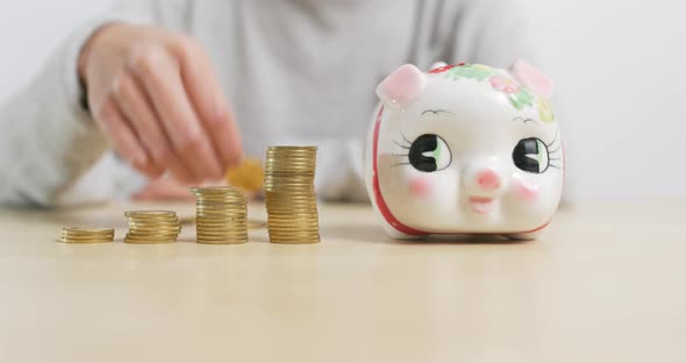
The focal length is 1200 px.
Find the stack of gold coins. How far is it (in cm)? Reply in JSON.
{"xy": [291, 194], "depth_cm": 52.4}
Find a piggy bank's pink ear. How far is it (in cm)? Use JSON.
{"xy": [402, 86], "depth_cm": 51.5}
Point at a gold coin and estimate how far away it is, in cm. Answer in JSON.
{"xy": [150, 237], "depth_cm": 52.9}
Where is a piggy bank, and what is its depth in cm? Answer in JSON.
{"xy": [465, 151], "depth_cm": 51.3}
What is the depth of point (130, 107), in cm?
67.9
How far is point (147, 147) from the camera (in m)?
0.693
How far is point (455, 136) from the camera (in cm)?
51.2
